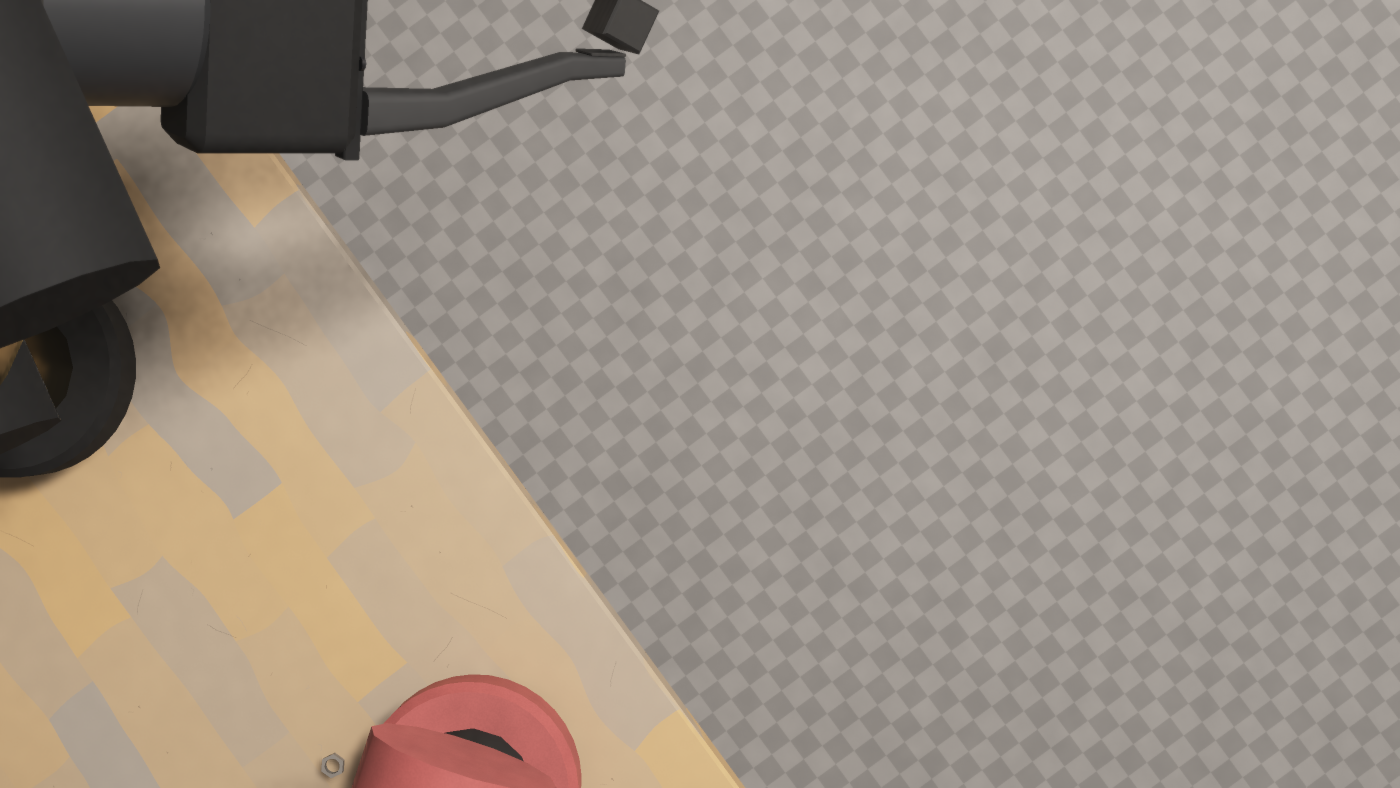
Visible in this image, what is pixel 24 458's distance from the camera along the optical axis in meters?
0.99

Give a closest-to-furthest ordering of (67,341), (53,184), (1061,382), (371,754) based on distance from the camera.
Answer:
(53,184), (371,754), (67,341), (1061,382)

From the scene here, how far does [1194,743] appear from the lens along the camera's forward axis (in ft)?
6.08

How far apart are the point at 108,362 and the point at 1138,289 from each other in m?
1.07

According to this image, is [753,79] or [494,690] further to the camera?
[753,79]

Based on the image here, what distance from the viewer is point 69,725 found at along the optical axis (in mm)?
1030

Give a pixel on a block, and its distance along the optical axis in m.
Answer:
(621, 23), 0.816 m

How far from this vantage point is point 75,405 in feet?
3.27

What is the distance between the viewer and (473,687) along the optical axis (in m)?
1.00

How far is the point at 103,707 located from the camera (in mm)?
1030

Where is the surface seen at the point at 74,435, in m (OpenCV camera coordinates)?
(-0.279, 0.018, 0.995)

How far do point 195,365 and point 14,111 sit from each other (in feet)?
1.43

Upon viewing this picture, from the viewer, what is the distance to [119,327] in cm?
101.0

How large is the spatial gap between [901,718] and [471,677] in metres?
0.89

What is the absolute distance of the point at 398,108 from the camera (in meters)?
0.78

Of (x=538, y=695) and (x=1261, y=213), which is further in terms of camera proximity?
(x=1261, y=213)

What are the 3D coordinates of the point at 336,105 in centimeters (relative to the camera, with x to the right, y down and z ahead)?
(-12.3, -9.8, 75.6)

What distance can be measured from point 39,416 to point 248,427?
15.8 centimetres
